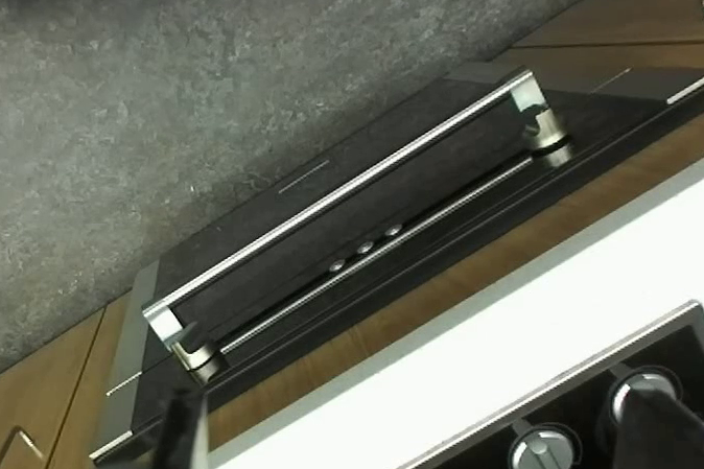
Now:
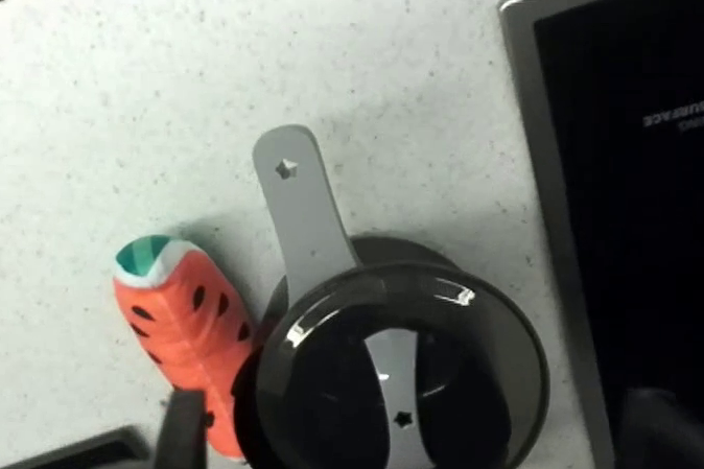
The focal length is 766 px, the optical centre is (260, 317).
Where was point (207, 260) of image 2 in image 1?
out of view
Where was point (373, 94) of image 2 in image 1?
out of view
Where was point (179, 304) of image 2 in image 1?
out of view
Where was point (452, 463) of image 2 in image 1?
out of view
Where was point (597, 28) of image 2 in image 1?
out of view
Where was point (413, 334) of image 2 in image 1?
out of view
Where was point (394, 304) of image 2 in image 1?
out of view
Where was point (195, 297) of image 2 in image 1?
out of view
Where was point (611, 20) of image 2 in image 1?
out of view
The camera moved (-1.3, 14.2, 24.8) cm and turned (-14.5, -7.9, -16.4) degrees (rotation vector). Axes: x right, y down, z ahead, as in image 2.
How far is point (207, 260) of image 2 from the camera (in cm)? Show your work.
In image 1: out of view, so can't triangulate
Estimated depth ≈ 33.1 cm
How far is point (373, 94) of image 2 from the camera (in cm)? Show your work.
In image 1: out of view, so can't triangulate
Estimated depth ≈ 31.5 cm
